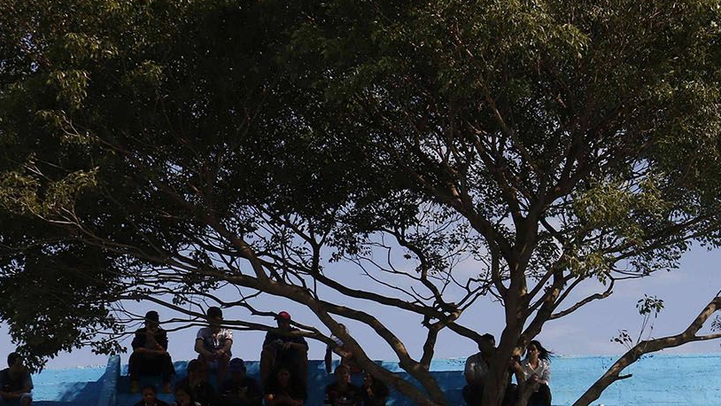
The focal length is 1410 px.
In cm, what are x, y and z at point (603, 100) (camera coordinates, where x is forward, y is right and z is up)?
(1296, 224, 95)

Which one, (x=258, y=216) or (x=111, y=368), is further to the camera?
(x=111, y=368)

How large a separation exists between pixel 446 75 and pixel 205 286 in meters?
4.65

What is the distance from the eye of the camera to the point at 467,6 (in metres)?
12.2

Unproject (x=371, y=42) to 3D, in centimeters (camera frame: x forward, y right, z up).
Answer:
(1263, 10, 142)

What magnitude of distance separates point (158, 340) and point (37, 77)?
564cm

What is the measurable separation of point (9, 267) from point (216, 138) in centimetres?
292

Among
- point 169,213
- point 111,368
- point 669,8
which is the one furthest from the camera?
point 111,368

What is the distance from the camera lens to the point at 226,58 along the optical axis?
14.0 meters

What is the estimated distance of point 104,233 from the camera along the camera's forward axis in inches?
594

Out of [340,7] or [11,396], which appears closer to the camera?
[340,7]

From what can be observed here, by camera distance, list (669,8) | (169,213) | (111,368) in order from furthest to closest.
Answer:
(111,368) > (169,213) > (669,8)

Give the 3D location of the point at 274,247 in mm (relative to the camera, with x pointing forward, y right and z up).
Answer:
(15859, -958, -500)

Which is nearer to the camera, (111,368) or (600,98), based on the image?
(600,98)

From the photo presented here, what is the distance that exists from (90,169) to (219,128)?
1.34 metres

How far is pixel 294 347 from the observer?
17440 mm

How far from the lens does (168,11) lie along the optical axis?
45.2 ft

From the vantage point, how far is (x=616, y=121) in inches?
527

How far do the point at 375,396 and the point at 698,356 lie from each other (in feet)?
14.0

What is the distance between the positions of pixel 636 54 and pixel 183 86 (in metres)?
4.40

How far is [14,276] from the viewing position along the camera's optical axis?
15.6m

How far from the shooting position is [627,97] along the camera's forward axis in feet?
42.4

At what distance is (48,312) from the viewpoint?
15295 mm
